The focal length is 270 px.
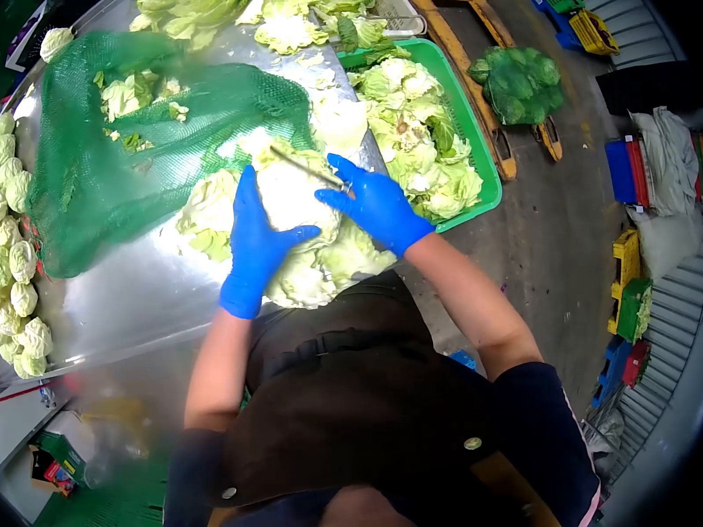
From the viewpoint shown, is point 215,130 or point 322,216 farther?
point 215,130

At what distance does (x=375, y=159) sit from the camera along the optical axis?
486mm

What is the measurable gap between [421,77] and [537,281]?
153.0cm

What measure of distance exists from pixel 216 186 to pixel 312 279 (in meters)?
0.215

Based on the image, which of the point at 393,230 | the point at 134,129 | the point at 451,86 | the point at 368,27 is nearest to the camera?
the point at 393,230

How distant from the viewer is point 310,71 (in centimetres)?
43.2

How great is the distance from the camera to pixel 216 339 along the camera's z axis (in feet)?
0.943

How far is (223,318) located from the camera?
0.967ft

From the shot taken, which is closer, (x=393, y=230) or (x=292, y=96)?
(x=393, y=230)

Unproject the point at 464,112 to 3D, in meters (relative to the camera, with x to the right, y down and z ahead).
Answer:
(0.375, -0.472, 0.713)

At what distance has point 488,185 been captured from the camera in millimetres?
757

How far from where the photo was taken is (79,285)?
0.418 meters

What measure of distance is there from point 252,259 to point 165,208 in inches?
10.05

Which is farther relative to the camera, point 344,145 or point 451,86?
point 451,86

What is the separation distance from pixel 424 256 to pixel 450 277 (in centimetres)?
4.2

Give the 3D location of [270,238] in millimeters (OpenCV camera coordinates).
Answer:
(-101, -31, 330)

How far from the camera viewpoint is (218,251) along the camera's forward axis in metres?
0.403

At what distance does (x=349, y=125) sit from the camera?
45.1 centimetres

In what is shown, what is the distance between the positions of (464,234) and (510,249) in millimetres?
320

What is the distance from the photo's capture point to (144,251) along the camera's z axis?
17.42 inches

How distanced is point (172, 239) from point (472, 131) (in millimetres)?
876

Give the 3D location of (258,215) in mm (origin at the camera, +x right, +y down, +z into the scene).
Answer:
(-116, -60, 324)

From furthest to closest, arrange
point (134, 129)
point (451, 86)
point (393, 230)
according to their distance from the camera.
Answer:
point (451, 86) > point (134, 129) > point (393, 230)
